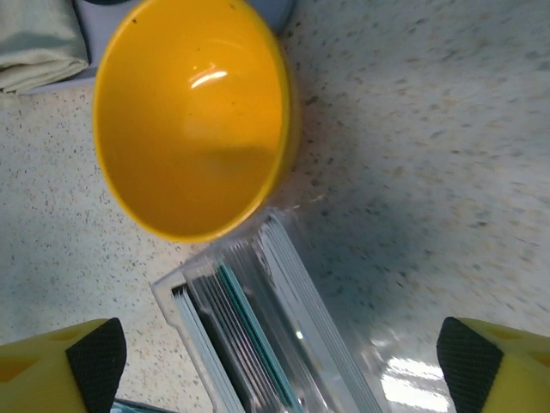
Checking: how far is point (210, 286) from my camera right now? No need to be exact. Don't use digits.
sixteen centimetres
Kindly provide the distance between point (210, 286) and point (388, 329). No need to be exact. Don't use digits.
ten centimetres
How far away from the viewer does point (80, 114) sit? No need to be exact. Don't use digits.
twenty-six centimetres
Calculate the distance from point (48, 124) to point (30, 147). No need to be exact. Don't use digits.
three centimetres
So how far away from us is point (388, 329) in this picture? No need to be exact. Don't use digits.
eighteen centimetres
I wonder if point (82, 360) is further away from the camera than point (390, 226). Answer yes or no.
no
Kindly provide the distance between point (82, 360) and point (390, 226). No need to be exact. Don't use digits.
fourteen centimetres
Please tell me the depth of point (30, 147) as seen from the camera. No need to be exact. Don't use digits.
thirty centimetres
